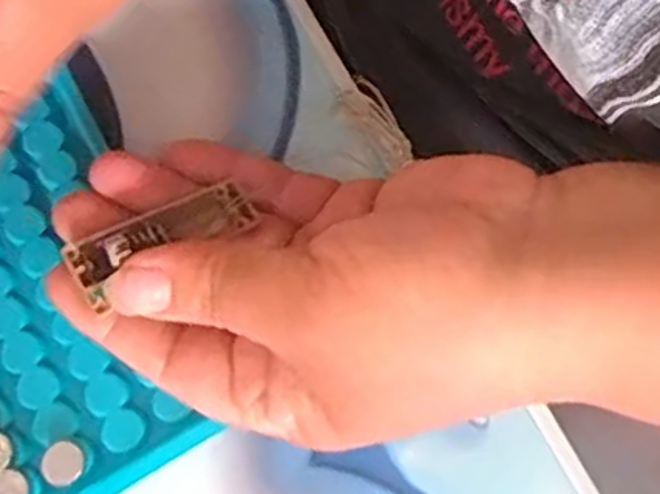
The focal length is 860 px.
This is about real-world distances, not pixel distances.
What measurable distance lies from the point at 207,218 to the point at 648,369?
12.2cm

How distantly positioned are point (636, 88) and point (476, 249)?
0.051m

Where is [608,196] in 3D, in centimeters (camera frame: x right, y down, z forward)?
(6.8, -1.2, 20.5)

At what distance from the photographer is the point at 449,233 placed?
197mm

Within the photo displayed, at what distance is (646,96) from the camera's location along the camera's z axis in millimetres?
187

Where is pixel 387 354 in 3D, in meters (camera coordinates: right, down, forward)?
(0.013, 0.023, 0.195)

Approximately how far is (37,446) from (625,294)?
0.167 meters

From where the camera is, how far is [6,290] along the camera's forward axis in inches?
10.44

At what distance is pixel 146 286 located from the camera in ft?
0.727

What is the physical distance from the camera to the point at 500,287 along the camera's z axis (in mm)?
188

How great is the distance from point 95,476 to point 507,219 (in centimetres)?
13.7

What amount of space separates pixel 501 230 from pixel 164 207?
3.76 inches

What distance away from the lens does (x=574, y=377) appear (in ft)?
0.636

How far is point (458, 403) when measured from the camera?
20.0 cm

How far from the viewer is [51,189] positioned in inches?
10.71

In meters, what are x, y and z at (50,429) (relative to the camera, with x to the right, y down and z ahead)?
(-0.078, 0.050, 0.256)

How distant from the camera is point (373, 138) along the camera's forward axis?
272 millimetres
